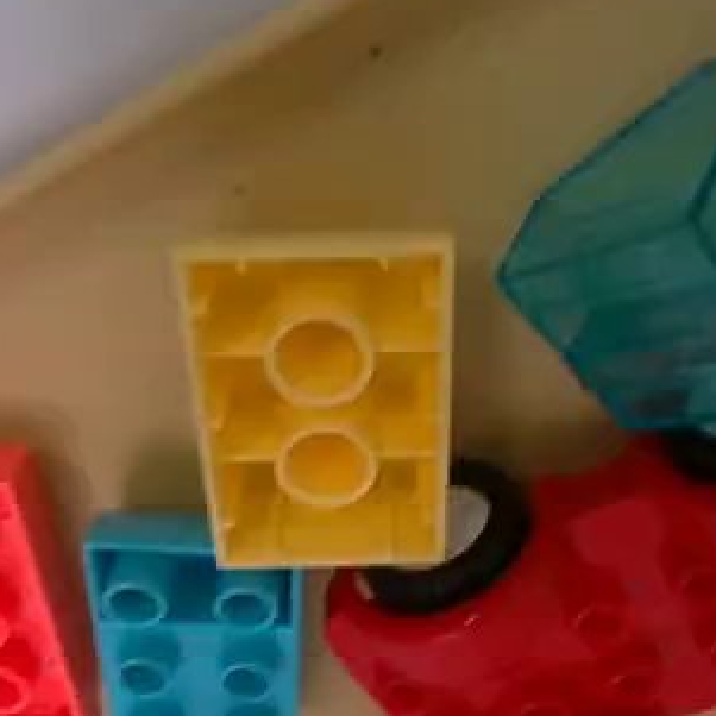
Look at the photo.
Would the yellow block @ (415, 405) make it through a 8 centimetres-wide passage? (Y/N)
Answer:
Y
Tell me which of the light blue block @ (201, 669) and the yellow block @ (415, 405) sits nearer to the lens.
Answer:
yellow block
